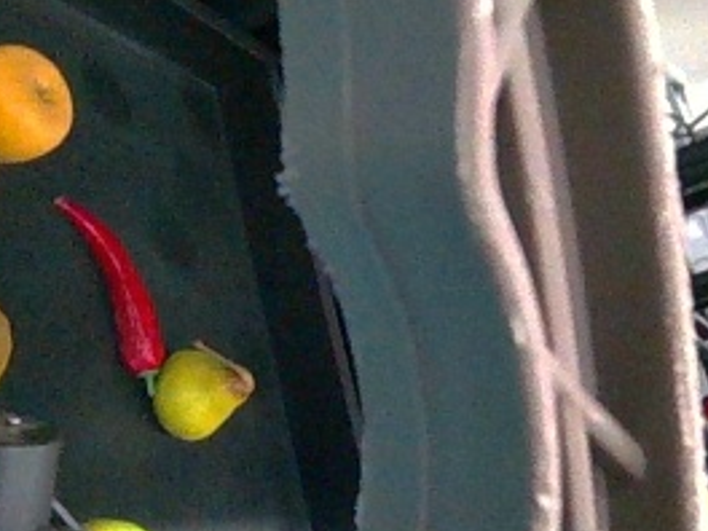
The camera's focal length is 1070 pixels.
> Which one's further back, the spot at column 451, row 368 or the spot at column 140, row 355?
The spot at column 140, row 355.
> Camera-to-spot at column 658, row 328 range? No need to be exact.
About 64 mm.
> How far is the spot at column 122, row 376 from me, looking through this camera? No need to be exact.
About 812 mm.
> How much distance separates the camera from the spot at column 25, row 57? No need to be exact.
About 739 mm.
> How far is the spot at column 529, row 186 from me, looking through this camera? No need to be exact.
About 61 mm.
